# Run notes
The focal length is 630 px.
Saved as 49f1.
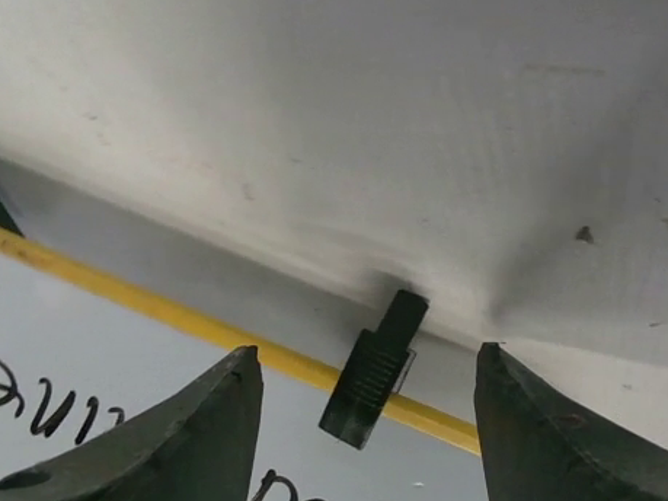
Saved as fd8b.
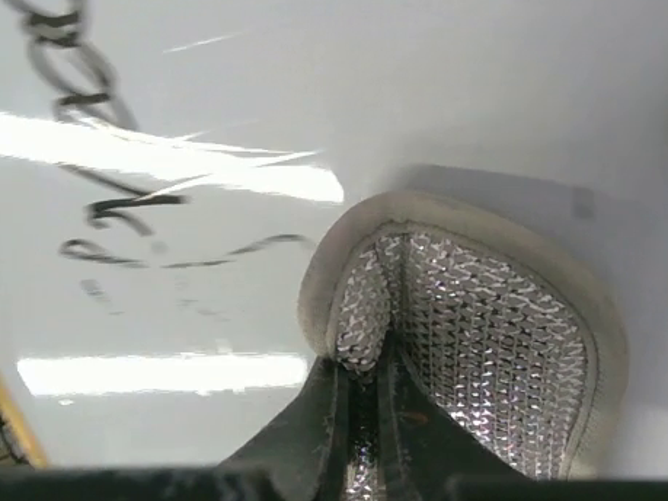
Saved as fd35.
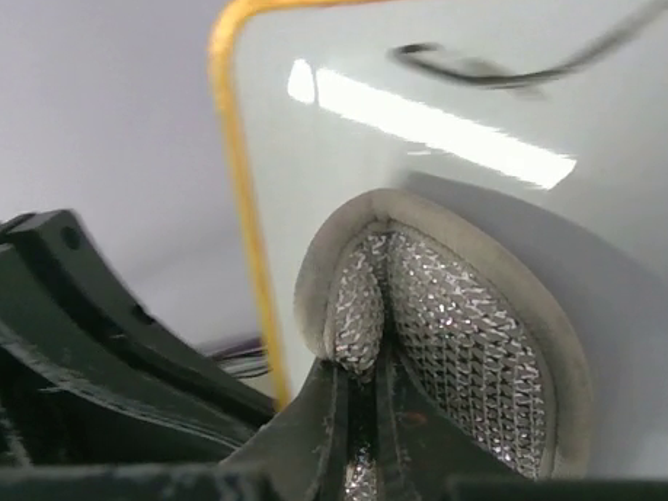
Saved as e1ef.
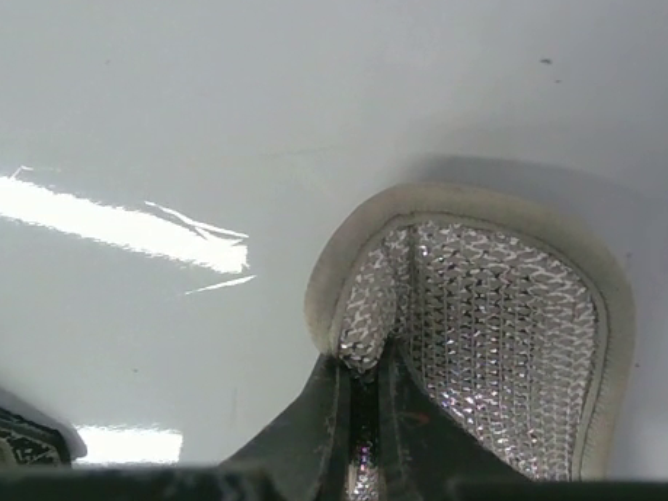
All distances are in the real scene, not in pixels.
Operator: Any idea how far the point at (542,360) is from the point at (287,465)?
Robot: 8.5 cm.
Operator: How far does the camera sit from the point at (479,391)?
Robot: 14.7 cm.
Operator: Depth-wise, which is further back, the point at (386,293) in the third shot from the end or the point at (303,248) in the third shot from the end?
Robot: The point at (303,248) in the third shot from the end.
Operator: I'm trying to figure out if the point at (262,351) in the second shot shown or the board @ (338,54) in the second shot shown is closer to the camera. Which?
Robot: The board @ (338,54) in the second shot shown.
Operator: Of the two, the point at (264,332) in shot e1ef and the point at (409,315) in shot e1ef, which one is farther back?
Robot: The point at (264,332) in shot e1ef.
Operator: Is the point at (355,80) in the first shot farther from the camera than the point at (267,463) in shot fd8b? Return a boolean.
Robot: True
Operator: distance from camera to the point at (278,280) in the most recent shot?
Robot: 16.5 cm.
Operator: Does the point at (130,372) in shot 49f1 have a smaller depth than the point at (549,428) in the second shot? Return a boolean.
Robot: False
